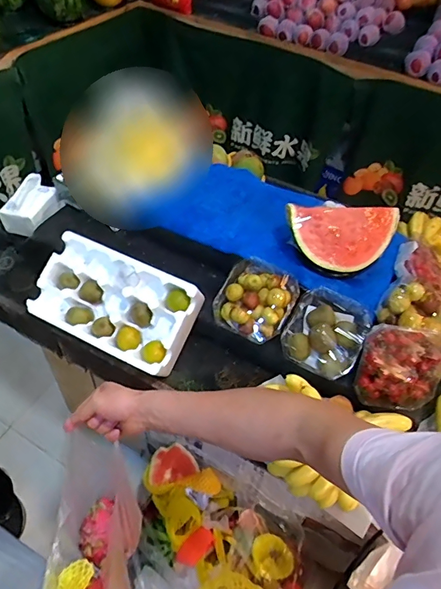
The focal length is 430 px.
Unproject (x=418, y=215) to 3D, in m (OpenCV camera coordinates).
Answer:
(0.451, -0.181, 0.975)

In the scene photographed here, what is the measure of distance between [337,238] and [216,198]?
1.070 ft

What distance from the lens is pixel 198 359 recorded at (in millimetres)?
922

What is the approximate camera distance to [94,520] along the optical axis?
813mm

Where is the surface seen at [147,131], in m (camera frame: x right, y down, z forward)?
(-0.190, -0.420, 1.102)

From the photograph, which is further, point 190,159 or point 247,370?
point 190,159

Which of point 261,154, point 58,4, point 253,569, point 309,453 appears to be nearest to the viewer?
point 309,453

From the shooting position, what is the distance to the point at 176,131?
1.02 m

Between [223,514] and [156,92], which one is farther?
[223,514]

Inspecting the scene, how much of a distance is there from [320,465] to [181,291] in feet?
1.46

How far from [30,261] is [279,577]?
3.386 feet

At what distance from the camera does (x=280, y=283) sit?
857 mm

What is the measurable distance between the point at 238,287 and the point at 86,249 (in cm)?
34.2

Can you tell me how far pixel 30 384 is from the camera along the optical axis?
181.9 centimetres

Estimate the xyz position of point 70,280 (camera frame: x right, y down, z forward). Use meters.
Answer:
(-0.317, -0.029, 0.903)

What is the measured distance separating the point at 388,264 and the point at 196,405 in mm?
528

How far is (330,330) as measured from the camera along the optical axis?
79.9 cm

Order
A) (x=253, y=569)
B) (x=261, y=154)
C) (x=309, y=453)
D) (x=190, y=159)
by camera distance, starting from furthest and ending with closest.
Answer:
(x=261, y=154) > (x=253, y=569) > (x=190, y=159) > (x=309, y=453)

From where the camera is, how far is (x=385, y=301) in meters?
0.81

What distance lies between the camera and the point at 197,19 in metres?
2.18

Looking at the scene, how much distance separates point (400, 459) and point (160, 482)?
3.652 ft

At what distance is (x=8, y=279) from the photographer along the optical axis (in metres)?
1.00

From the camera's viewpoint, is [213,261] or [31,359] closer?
[213,261]
